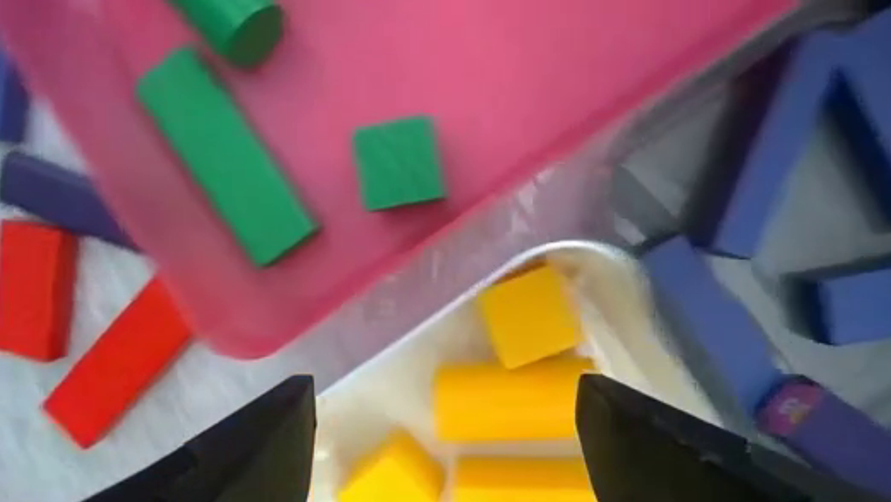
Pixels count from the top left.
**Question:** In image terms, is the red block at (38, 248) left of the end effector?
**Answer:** Yes

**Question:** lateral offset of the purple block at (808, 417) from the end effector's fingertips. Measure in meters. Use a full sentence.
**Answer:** The left/right displacement of the purple block at (808, 417) relative to the tool tip is 0.133 m to the right.

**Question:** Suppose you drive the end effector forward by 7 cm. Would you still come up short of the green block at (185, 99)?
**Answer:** Yes

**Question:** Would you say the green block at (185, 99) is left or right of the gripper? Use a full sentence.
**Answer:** Horizontally, the green block at (185, 99) is offset from the gripper to the left.

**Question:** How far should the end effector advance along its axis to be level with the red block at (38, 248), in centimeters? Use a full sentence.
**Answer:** The red block at (38, 248) lies ahead of the gripper tips, along the gripper axis, by 13.9 cm.

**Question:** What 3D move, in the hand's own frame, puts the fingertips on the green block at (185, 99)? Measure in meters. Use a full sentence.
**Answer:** In the end effector's own frame, reaching the green block at (185, 99) takes a move of 0.095 m to the left, 0.055 m up and 0.141 m forward.

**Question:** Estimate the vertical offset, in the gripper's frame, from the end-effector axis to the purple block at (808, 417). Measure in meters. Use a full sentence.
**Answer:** The TCP, moving up or down in the tool frame to center on the purple block at (808, 417), needs to go 0.048 m down.

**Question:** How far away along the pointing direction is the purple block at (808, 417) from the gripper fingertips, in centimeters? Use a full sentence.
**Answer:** The axial distance from the jaws to the purple block at (808, 417) is 7.0 cm.

